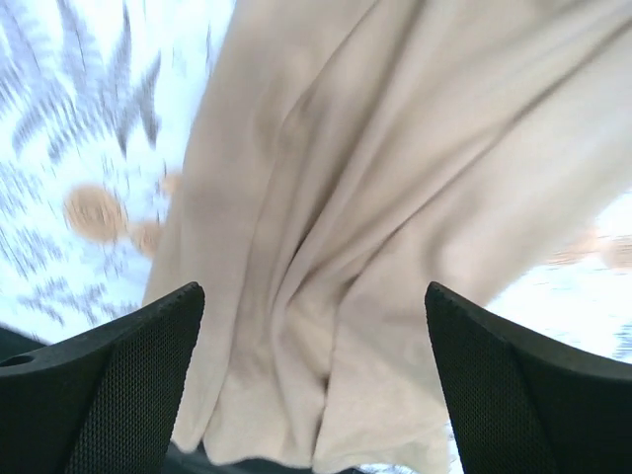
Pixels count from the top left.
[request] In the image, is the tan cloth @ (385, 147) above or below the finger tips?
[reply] above
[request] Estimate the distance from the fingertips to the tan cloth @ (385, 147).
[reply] 0.109 m
